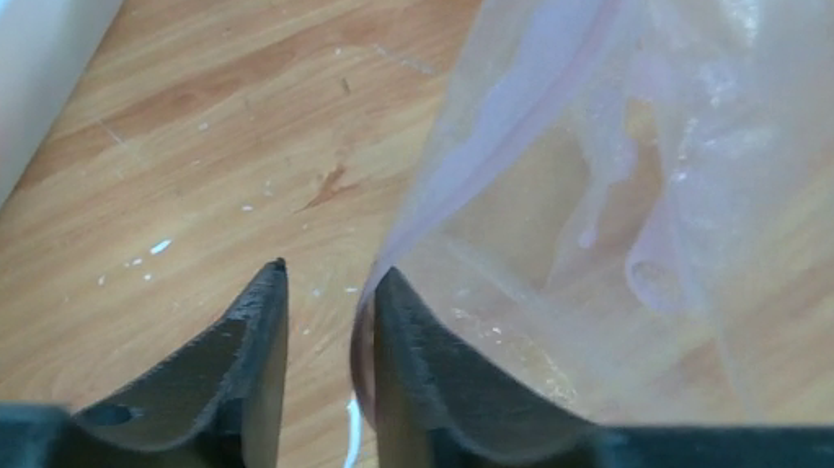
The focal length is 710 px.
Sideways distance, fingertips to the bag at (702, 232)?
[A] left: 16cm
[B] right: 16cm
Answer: [B] right: 16cm
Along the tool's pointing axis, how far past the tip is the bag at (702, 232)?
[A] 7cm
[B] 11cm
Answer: [B] 11cm
